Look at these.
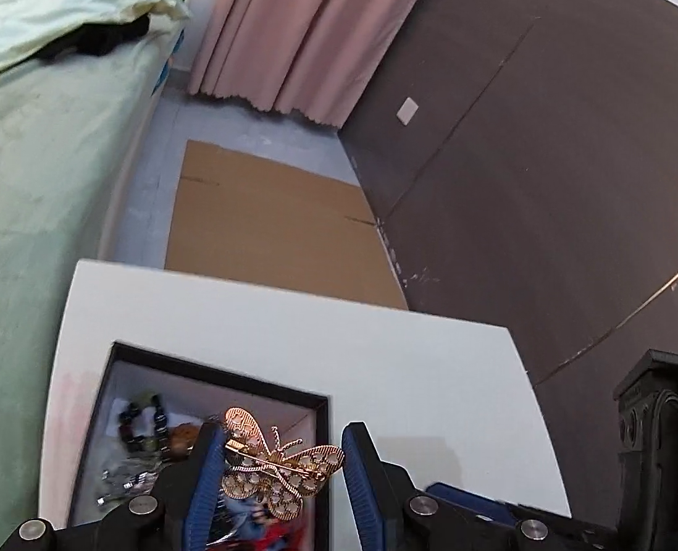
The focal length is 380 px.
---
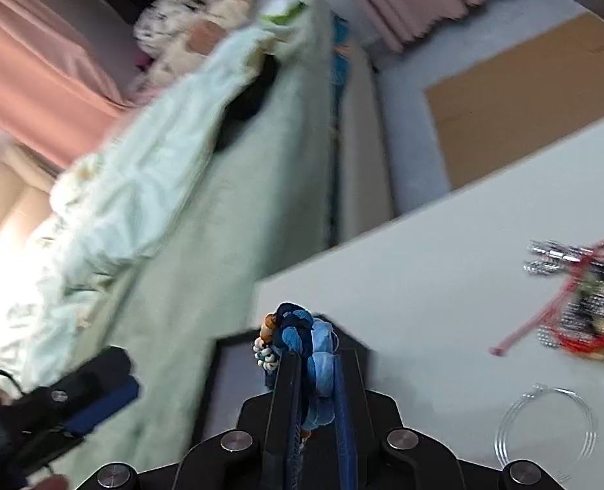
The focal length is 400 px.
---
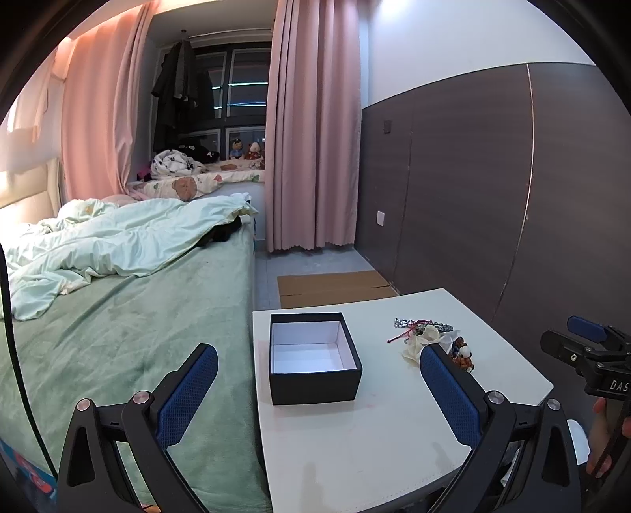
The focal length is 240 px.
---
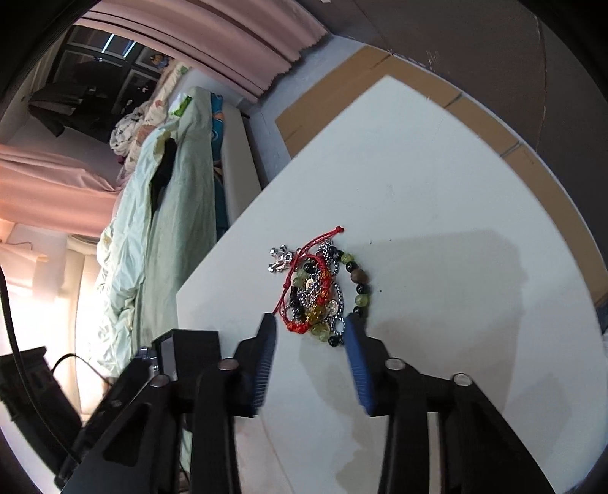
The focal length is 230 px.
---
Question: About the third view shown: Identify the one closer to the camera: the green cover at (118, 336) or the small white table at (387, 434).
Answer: the small white table

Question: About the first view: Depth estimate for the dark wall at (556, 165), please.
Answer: around 76.2 cm

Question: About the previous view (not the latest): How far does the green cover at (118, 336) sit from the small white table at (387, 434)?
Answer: around 46.6 cm

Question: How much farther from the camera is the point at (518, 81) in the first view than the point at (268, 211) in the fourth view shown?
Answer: 63.6 cm

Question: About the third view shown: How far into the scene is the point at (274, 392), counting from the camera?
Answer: around 25.3 cm

